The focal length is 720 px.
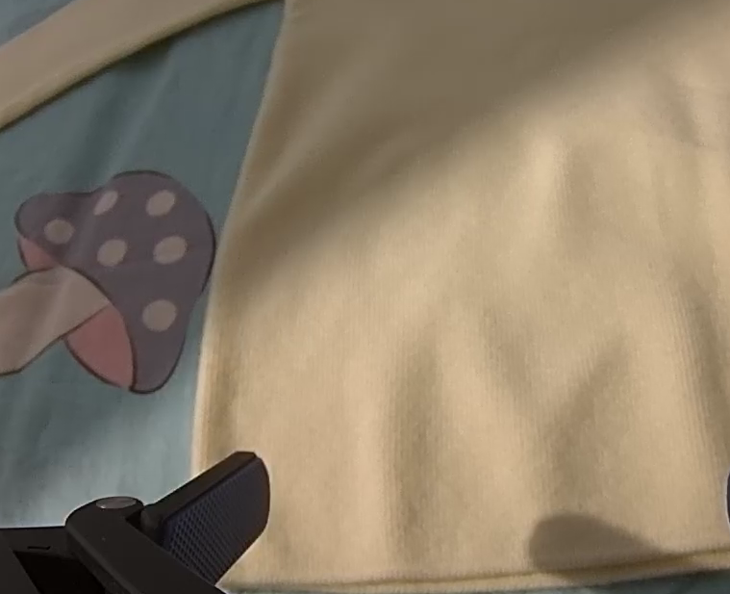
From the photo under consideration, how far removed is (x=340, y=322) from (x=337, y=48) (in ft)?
0.527

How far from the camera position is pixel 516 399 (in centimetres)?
23.4

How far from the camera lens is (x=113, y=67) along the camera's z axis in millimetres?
413

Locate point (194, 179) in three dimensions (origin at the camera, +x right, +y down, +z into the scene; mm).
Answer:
(-82, -55, 337)

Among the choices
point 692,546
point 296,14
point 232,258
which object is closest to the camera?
point 692,546

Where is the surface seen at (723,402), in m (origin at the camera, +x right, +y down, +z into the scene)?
(0.115, 0.035, 0.214)

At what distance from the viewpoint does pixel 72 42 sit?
434mm

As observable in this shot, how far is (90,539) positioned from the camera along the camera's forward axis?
90mm

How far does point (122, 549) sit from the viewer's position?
0.289 ft

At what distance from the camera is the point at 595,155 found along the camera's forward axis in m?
0.281

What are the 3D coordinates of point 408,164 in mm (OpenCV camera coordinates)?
(17, -55, 301)

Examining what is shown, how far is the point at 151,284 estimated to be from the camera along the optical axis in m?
0.307

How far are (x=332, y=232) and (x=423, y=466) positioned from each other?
10.6 cm

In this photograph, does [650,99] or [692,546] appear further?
[650,99]

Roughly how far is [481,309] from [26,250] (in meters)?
0.233

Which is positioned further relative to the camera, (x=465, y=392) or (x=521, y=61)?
(x=521, y=61)

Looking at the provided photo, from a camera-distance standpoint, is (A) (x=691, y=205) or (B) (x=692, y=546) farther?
(A) (x=691, y=205)

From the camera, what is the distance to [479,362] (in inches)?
9.63

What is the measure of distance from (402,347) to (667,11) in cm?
22.2

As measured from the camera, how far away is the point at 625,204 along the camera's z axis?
0.869 feet

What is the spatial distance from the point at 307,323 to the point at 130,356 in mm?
79

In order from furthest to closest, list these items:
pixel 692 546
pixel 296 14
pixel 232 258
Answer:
pixel 296 14 > pixel 232 258 > pixel 692 546

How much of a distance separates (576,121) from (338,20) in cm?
14.8
